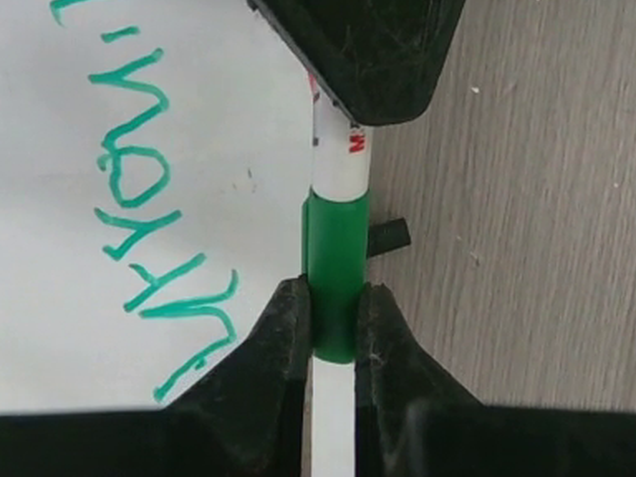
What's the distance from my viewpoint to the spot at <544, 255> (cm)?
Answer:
approximately 33.6 cm
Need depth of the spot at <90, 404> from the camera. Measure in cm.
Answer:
approximately 25.6 cm
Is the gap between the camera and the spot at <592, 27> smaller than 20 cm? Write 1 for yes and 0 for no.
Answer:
0
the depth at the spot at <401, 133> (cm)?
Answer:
approximately 34.2 cm
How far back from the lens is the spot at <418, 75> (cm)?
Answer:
approximately 10.3 cm
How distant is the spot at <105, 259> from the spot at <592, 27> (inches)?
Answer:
approximately 9.2 in
